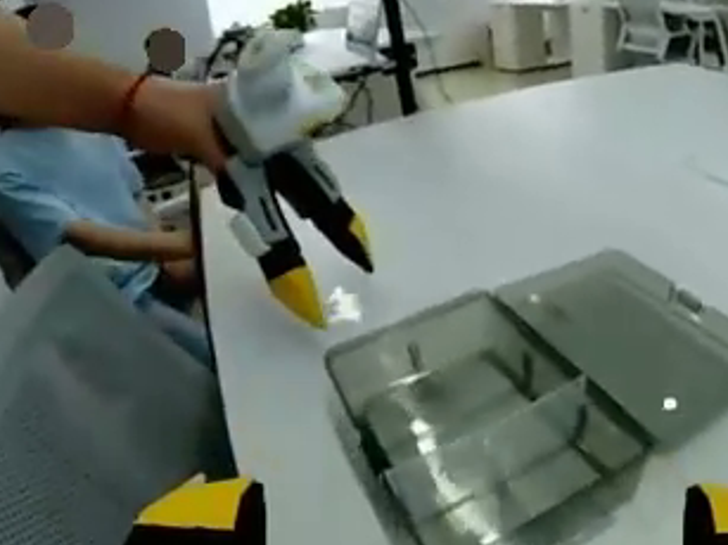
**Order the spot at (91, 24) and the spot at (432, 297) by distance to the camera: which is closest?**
the spot at (432, 297)

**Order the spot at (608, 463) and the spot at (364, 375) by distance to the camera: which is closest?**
the spot at (608, 463)

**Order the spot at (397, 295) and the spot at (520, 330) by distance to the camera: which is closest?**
the spot at (520, 330)

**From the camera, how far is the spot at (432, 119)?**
0.861 m

